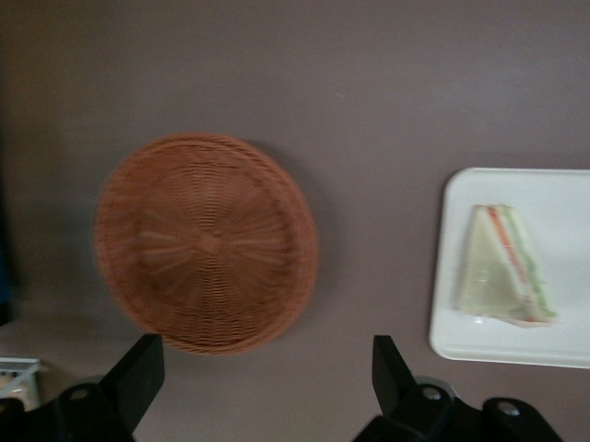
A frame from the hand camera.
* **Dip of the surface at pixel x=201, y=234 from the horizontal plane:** 3°
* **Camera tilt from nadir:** 14°
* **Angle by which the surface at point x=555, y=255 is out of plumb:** 90°
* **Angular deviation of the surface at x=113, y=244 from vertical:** 35°
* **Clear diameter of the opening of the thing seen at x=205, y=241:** 10.8 inches
